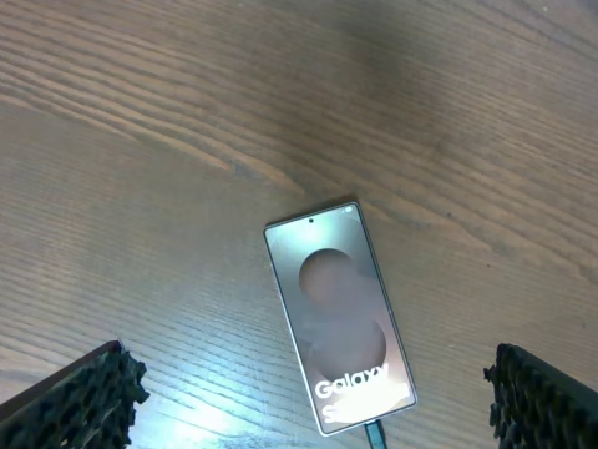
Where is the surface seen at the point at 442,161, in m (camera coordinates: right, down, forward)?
(0.121, -0.053, 0.334)

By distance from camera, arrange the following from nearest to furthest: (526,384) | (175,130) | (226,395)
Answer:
1. (526,384)
2. (226,395)
3. (175,130)

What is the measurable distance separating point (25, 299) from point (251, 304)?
166mm

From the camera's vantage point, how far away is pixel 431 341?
0.317 metres

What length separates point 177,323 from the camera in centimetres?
31.2

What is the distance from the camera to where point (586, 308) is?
1.065 feet

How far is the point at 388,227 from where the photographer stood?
0.326 metres

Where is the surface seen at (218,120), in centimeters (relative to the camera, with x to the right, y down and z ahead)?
(-6.4, -8.4, 33.1)

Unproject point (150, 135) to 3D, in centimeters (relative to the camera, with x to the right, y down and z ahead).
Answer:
(-11.7, -7.0, 32.7)

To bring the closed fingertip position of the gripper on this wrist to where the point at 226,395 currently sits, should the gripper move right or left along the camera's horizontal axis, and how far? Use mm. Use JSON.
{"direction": "left", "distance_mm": 60}

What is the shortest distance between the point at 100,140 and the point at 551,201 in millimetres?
375

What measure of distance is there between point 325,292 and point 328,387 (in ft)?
0.232

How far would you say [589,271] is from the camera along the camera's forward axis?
32.8 centimetres

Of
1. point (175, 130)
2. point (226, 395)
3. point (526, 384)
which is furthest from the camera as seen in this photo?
point (175, 130)

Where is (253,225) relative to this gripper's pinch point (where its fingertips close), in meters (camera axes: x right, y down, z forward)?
(-0.040, -0.033, 0.227)

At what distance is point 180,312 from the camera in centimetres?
31.3

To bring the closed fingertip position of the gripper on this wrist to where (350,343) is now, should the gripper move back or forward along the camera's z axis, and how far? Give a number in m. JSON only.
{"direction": "forward", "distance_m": 0.213}

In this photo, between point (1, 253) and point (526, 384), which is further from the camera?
point (1, 253)

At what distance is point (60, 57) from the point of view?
331 mm

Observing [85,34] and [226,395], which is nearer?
[226,395]

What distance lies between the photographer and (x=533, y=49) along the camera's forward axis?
0.348 metres

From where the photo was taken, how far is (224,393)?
0.308 metres

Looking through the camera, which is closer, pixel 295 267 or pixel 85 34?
pixel 295 267

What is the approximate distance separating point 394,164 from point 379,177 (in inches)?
0.69

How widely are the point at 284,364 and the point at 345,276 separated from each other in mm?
82

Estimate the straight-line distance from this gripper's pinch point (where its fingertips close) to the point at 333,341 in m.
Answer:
0.220

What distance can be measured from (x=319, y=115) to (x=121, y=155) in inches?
6.30
